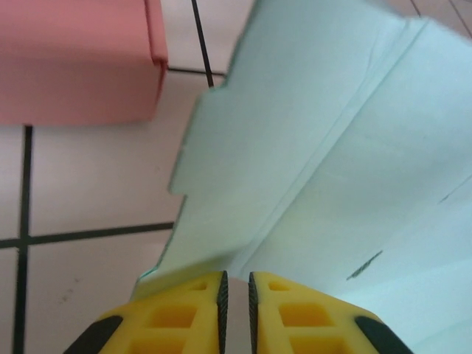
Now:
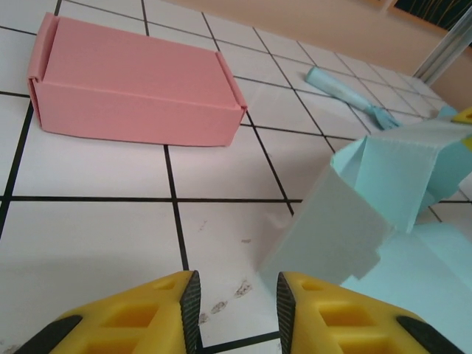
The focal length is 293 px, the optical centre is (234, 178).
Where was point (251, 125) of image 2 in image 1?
[205, 71]
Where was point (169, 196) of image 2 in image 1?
[14, 235]
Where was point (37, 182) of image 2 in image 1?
out of view
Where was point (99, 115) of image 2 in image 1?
out of view
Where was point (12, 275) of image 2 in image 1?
out of view
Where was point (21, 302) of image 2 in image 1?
out of view
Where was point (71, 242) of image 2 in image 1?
out of view
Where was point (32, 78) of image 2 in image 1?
out of view
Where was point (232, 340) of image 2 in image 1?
out of view
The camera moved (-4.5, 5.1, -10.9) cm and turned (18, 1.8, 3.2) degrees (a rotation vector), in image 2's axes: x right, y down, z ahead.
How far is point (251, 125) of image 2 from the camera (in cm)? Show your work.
In image 1: (205, 71)
Lens distortion: small
Without the rotation = (205, 71) rotated by (-18, -1.8, -3.2) degrees = (194, 169)
Parallax in x = 194 - 251 = -57 px
Pixels from centre = 194 - 234 = -40 px
Depth = (focal length * move right - pixels from centre * move ahead) / parallax = (293 * (-4.5) - (-40) * (-10.9)) / (-57) = (-1318.5 - 436) / (-57) = -1754.5 / (-57) = 30.8 cm
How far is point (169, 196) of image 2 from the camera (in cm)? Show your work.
In image 1: (14, 235)
Lens distortion: small
Without the rotation = (14, 235) rotated by (-18, -1.8, -3.2) degrees = (-25, 359)
Parallax in x = -25 - 169 = -194 px
Pixels from centre = -25 - 234 = -259 px
Depth = (focal length * move right - pixels from centre * move ahead) / parallax = (293 * (-4.5) - (-259) * (-10.9)) / (-194) = (-1318.5 - 2823.1) / (-194) = -4141.6 / (-194) = 21.3 cm
